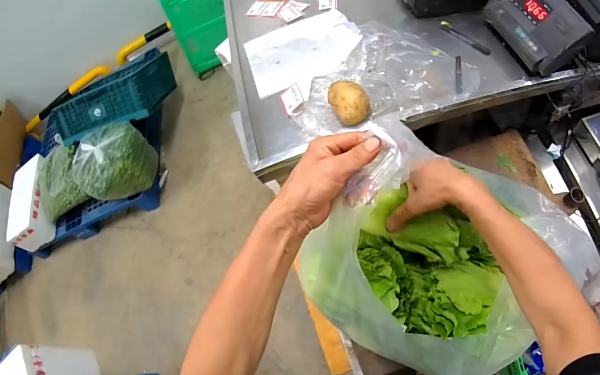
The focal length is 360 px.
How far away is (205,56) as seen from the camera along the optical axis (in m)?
1.964

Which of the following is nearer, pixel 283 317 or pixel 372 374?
pixel 372 374

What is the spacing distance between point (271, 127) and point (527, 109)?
771 mm

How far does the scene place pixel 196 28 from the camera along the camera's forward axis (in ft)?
5.901

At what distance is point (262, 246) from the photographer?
13.47 inches

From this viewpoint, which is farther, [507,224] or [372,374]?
[372,374]

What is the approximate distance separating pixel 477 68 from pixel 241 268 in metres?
0.663

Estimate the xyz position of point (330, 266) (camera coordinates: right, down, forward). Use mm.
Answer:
(39, 103, 458)

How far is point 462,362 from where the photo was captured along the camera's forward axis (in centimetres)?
44.4

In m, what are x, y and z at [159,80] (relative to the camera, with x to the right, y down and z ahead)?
(-0.756, -0.567, 1.708)

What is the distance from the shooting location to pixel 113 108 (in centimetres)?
151.8

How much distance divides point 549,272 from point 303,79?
621 millimetres

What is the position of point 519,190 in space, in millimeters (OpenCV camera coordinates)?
(386, -2, 546)

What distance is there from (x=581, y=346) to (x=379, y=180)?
0.271 m

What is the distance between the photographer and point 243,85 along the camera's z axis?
2.631 ft

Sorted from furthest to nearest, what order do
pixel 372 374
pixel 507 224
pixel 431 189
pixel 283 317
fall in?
pixel 283 317 → pixel 372 374 → pixel 431 189 → pixel 507 224

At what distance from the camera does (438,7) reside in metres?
0.743

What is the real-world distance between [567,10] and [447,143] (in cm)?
68.9

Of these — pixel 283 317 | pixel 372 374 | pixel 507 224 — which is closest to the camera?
pixel 507 224

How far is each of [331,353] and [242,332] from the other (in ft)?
3.543

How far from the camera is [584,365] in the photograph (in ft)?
0.686

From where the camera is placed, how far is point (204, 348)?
316 mm
